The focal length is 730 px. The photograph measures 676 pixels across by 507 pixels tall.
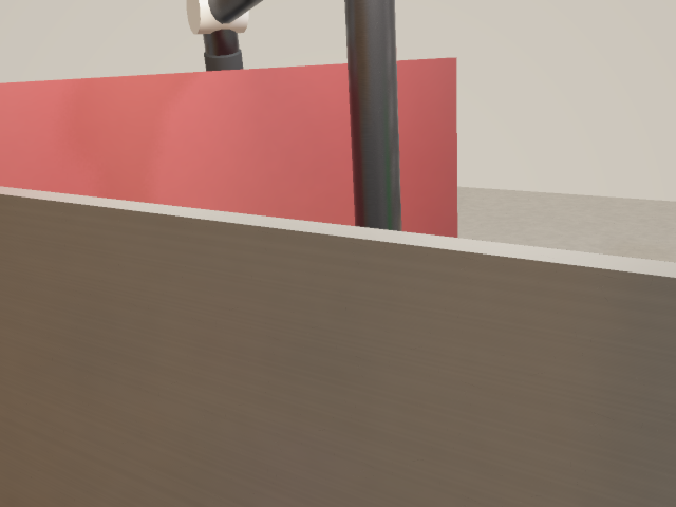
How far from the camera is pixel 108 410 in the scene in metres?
0.496

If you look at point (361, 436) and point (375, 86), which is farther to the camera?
point (375, 86)

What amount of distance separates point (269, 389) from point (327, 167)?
102.5 centimetres

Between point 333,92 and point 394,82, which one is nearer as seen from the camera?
point 394,82

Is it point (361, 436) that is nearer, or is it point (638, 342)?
point (638, 342)

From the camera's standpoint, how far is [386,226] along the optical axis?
916mm

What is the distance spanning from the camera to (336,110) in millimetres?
1394

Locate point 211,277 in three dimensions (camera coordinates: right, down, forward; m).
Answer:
(-0.069, 0.013, 0.403)

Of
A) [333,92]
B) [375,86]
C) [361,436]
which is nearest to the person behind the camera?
[361,436]

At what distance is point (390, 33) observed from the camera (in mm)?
867

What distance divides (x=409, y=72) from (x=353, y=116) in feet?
2.437

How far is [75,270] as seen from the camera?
0.479m

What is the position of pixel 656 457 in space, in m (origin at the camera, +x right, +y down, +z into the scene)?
(0.121, 0.078, 0.277)

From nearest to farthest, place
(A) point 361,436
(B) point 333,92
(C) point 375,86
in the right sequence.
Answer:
(A) point 361,436, (C) point 375,86, (B) point 333,92

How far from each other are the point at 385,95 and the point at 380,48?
0.055 meters

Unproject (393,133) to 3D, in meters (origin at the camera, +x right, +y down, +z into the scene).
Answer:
(0.068, -0.147, 0.896)

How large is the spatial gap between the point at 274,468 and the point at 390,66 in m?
0.586

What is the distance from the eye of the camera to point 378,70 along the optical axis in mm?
869

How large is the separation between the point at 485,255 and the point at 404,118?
1.331m

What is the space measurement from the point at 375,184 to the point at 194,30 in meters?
0.543

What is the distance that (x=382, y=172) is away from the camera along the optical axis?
89.9 centimetres

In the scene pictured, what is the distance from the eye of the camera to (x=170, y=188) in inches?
42.82

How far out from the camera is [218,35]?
1256mm
